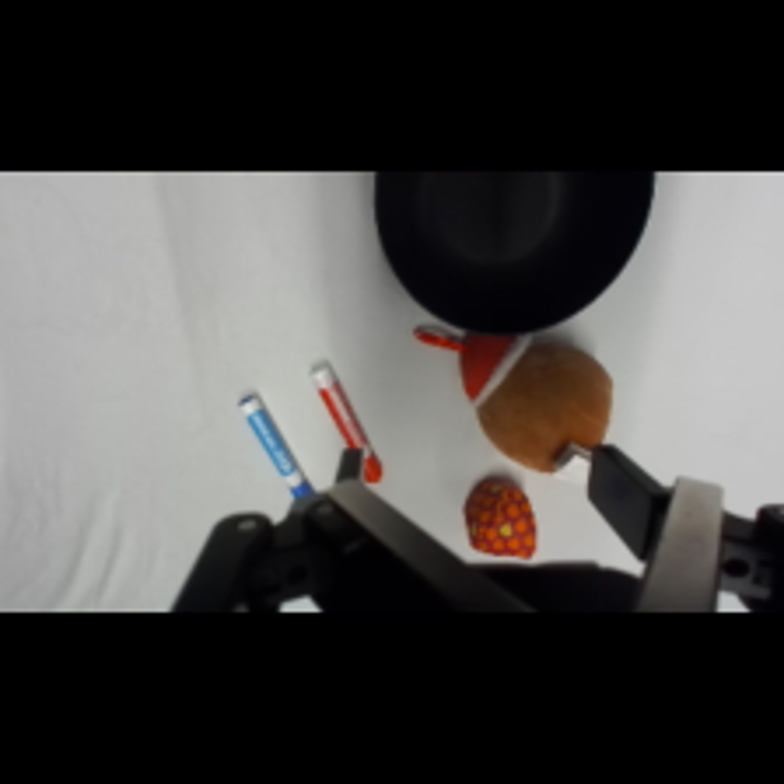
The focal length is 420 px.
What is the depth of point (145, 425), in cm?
40.0
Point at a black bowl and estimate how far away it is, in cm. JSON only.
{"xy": [484, 250], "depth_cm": 33.7}
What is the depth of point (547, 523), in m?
0.430
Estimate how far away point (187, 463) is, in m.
0.415
